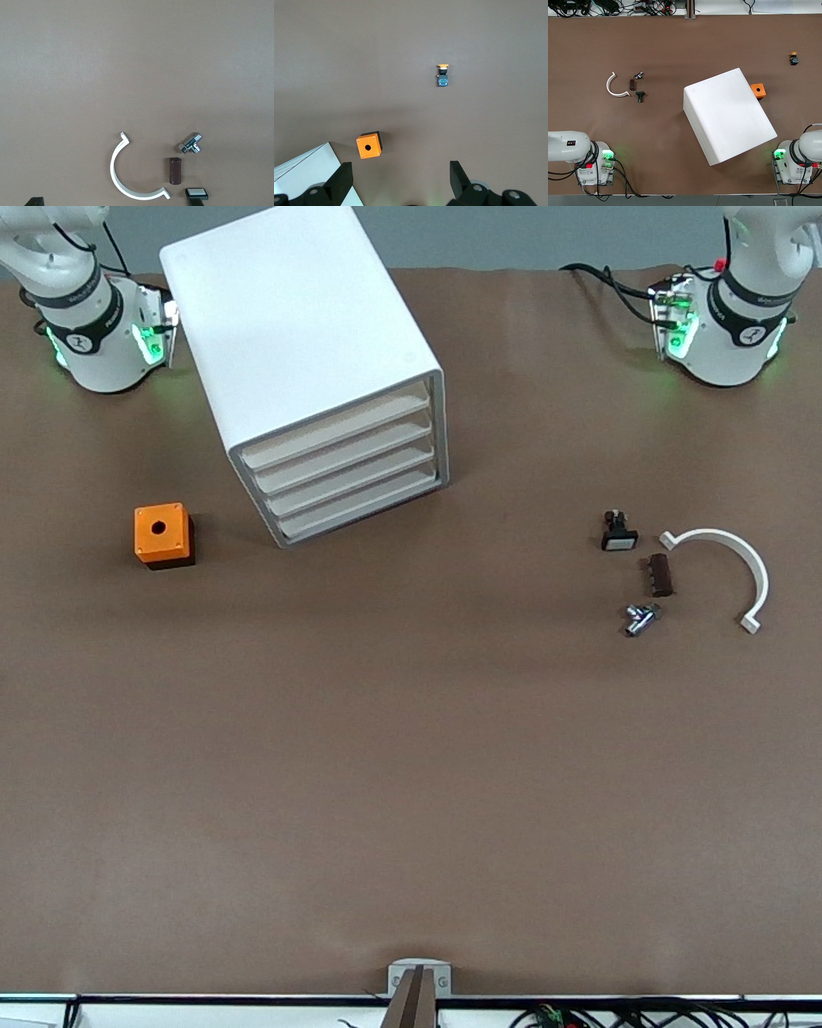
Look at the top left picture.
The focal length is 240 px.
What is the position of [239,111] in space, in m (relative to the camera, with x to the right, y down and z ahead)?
(0.250, 0.021, 0.597)

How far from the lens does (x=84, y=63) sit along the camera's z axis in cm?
57.8

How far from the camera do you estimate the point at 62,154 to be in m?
0.592

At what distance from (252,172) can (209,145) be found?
0.134m

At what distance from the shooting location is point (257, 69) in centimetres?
59.1

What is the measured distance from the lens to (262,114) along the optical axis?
1.968ft

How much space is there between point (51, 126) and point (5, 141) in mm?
120

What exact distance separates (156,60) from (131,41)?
0.240 feet

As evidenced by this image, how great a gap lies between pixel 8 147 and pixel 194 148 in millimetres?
456

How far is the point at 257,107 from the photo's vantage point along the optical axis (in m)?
0.598

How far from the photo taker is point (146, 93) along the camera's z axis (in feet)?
1.928

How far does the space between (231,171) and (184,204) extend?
14.7 cm

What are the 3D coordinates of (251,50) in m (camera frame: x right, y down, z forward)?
(0.270, -0.123, 0.587)

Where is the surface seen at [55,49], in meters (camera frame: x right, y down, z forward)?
(-0.191, -0.124, 0.574)

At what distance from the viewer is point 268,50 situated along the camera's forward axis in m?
0.588

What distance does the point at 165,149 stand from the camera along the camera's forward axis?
1.964 feet

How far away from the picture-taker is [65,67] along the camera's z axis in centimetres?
57.7

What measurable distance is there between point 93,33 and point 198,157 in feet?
1.288
